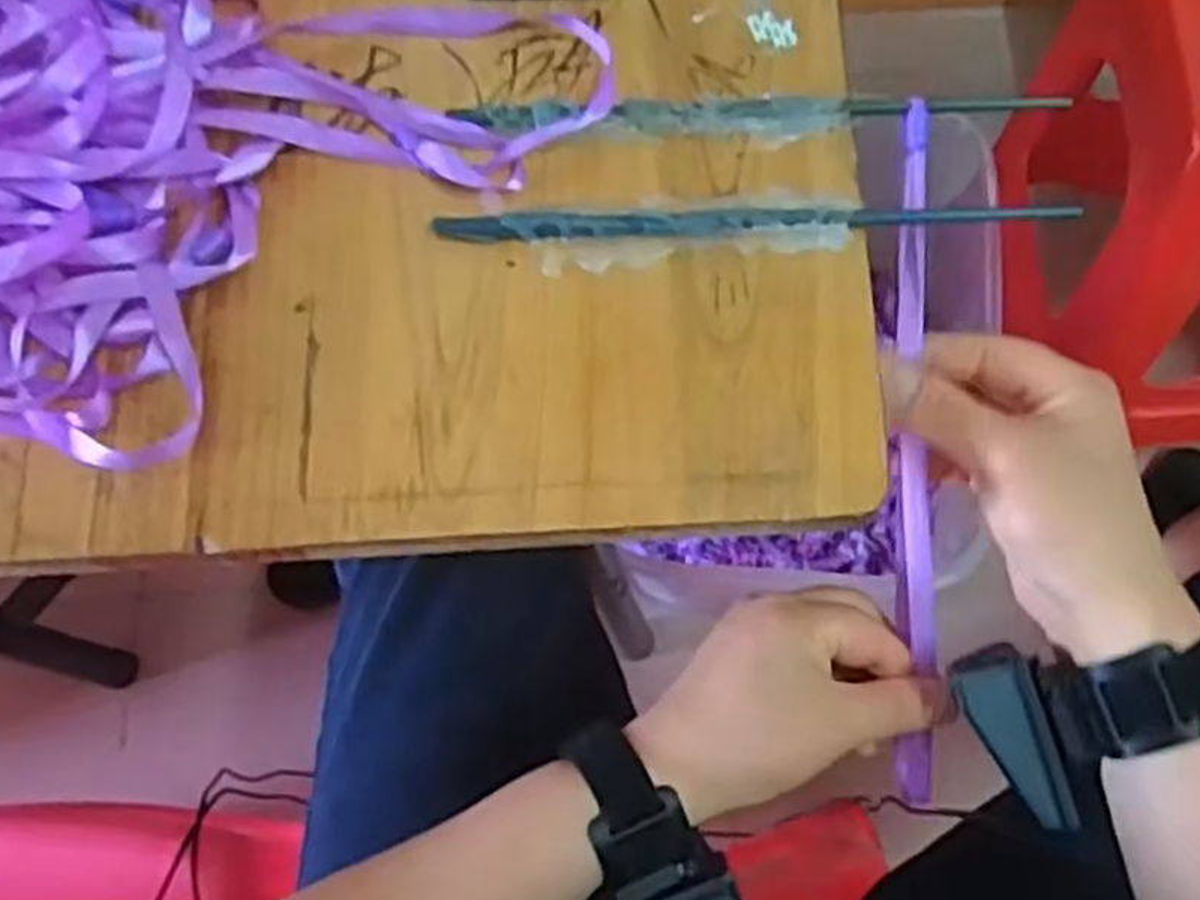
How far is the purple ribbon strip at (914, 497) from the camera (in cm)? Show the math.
Edges: (918, 98), (914, 808)
Actual span ~ 28.6 cm
Apparent span = sqrt((918 - 914)**2 + (808 - 98)**2) = 710 px
Focal length ~ 1070 px
Depth = focal length * actual span / apparent span = 1070 * 28.6 / 710 = 43.1 cm
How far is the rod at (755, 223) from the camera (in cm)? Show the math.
Edges: (431, 232), (1083, 215)
Actual span ~ 23.9 cm
Apparent span = sqrt((1083 - 431)**2 + (232 - 215)**2) = 652 px
Depth = focal length * actual span / apparent span = 1070 * 23.9 / 652 = 39.2 cm
